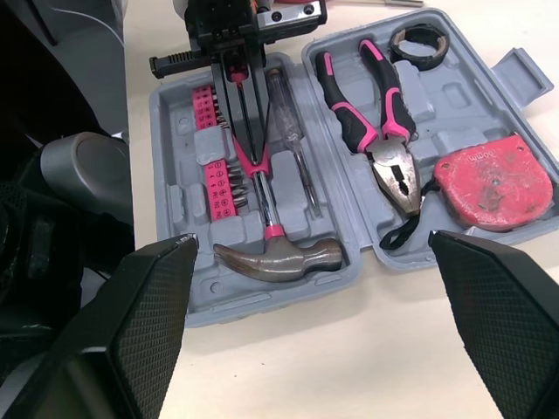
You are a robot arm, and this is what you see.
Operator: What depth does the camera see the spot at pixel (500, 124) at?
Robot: 22.6 cm
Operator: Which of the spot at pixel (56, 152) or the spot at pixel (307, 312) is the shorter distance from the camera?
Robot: the spot at pixel (307, 312)
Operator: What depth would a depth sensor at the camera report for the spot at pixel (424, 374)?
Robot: 18.1 cm
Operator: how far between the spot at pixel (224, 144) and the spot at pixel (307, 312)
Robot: 12.9 cm
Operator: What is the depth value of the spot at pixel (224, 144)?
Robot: 24.7 cm
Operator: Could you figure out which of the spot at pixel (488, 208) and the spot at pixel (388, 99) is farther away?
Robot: the spot at pixel (388, 99)
